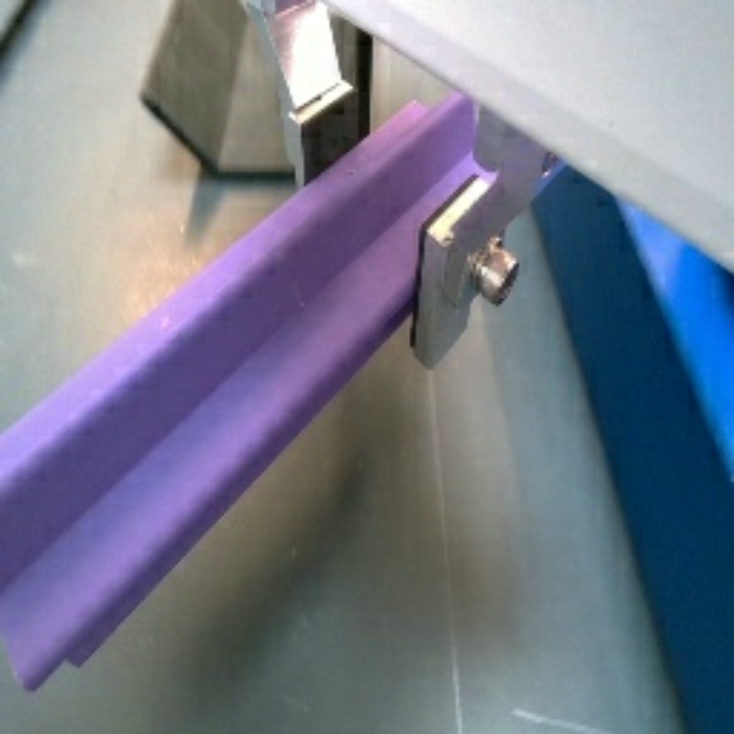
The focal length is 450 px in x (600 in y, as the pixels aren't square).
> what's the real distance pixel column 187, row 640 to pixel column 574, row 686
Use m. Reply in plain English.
The distance from pixel column 187, row 640 to pixel column 574, row 686 is 0.121 m.
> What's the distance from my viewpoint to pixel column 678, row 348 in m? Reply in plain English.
In this image, the depth of pixel column 678, row 348 is roughly 0.130 m.
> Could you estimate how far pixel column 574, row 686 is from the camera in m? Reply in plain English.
In this image, the depth of pixel column 574, row 686 is roughly 0.136 m.
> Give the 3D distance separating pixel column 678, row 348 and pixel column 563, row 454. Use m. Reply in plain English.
The 3D distance between pixel column 678, row 348 and pixel column 563, row 454 comes to 0.051 m.
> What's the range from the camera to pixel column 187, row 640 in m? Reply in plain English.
In this image, the depth of pixel column 187, row 640 is roughly 0.141 m.
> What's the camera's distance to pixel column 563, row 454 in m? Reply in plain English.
From the lens, pixel column 563, row 454 is about 0.169 m away.
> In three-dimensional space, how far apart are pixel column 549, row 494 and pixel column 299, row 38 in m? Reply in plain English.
As the crow flies, pixel column 549, row 494 to pixel column 299, row 38 is 0.139 m.
